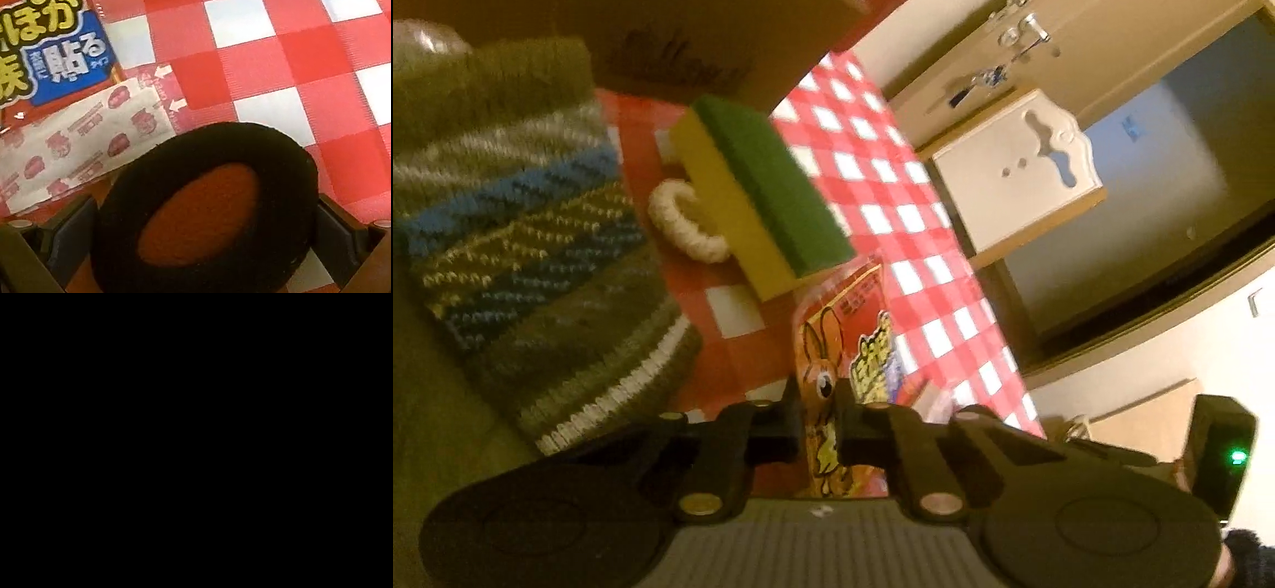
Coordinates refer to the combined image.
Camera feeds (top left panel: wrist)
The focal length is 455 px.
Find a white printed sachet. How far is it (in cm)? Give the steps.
Location: (76, 152)
Edges: (65, 107), (98, 176)
Size in pixels = √((98 - 65)² + (176 - 107)²) = 76 px
Actual size ≈ 3.0 cm
Depth = focal length × actual size / size in pixels = 455 × 3.0 / 76 = 18.0 cm
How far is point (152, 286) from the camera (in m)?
0.120
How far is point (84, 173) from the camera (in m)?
0.172
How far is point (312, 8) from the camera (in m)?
0.209
